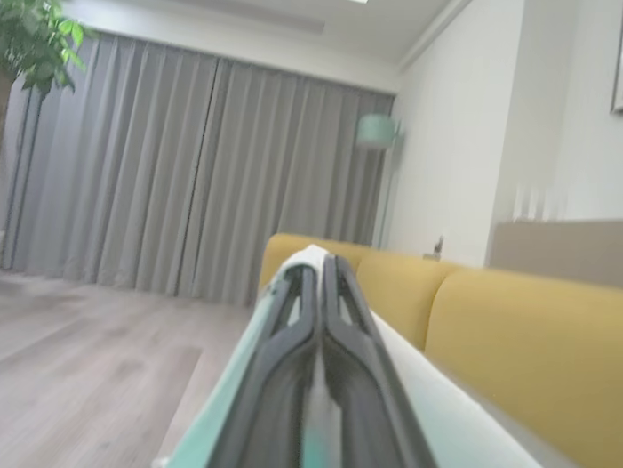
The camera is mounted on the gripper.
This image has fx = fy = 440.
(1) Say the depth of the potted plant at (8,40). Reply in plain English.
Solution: It's about 2.53 m away.
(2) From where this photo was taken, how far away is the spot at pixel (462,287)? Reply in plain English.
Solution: 1.49 m.
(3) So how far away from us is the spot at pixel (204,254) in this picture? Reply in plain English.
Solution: About 3.62 m.
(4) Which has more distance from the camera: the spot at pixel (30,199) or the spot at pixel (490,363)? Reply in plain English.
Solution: The spot at pixel (30,199) is further.
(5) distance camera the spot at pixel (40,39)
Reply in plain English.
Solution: Around 2.63 m.
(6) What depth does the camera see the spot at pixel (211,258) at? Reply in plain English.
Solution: Close to 3.63 m.
